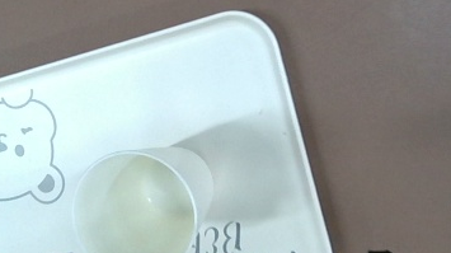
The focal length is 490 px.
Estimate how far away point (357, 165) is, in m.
0.345
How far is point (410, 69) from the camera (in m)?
0.338
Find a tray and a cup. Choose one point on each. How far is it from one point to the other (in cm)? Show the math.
Tray: pixel (3, 148), depth ≈ 38.8 cm
Cup: pixel (141, 205), depth ≈ 37.0 cm
Gap in the image plane ≈ 12.1 cm
Depth gap = 38.8 − 37.0 = 1.8 cm
Distance = √(gap in the image plane² + depth gap²) = √(12.1² + 1.8²) = 12.2 cm
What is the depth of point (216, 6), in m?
0.360
